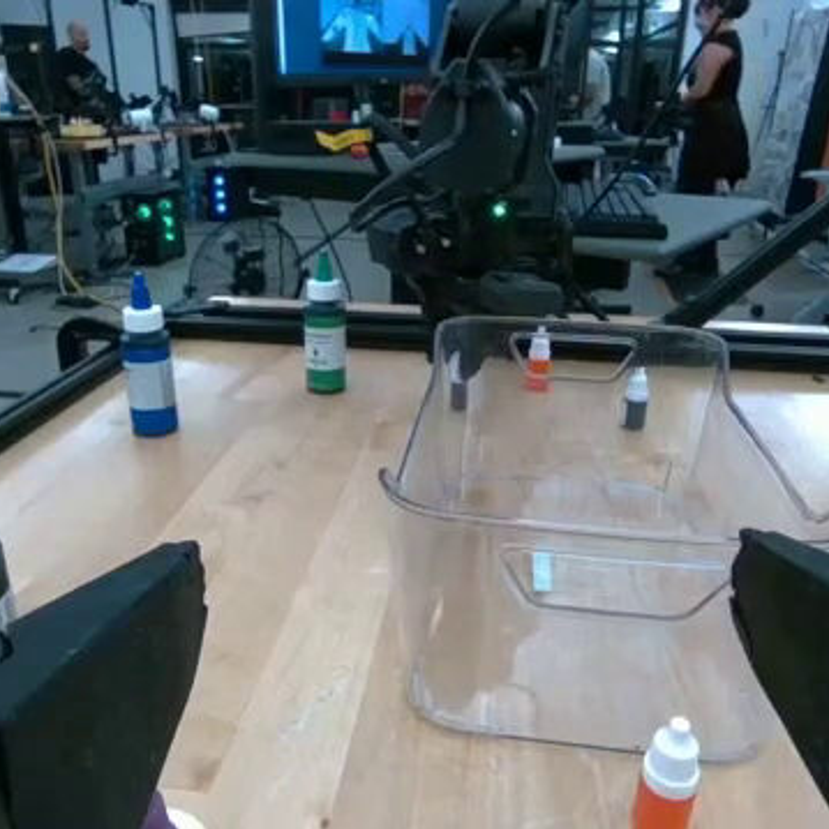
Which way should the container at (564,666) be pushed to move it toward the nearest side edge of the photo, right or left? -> Right.
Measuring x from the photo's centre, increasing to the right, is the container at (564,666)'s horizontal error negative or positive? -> Positive.
